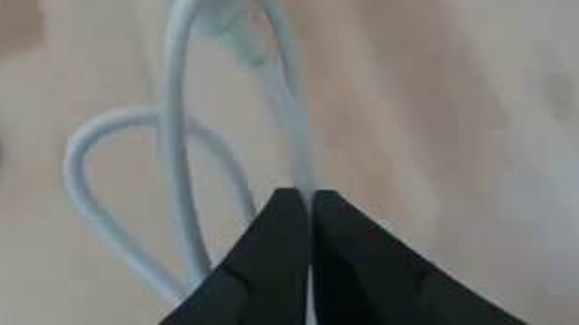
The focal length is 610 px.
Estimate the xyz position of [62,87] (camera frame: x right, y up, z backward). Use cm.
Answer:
(-10.4, 3.5, -27.2)

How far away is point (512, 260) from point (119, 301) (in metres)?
0.144

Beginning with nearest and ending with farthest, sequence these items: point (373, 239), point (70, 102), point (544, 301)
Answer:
point (373, 239) < point (544, 301) < point (70, 102)

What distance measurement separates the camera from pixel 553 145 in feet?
0.740

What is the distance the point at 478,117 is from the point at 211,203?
0.352 feet

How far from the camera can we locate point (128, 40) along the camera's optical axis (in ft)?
0.900

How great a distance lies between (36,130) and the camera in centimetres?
26.8

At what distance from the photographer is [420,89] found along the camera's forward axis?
0.241 m

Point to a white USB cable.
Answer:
[173, 92]

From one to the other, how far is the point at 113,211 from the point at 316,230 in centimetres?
17.6

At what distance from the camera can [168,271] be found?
0.234 metres

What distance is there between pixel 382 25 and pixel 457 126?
0.176ft

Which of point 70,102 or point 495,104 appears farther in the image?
point 70,102

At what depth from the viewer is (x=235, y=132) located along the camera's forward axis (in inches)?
9.83

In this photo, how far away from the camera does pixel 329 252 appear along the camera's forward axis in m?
0.085

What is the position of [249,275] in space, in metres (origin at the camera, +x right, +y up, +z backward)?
(-0.005, -0.013, -0.073)

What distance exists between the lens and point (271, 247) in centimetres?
8.2
